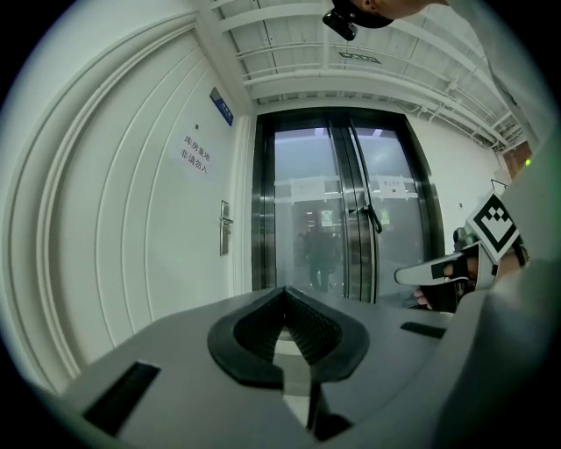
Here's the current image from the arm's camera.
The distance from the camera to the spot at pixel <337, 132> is 1.201 m.
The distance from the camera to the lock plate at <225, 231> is 0.793 m.
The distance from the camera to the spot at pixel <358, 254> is 1.030 m.
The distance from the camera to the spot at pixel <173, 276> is 0.404 m.
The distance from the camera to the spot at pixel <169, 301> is 0.363 m.
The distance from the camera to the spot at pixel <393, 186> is 1.051 m.
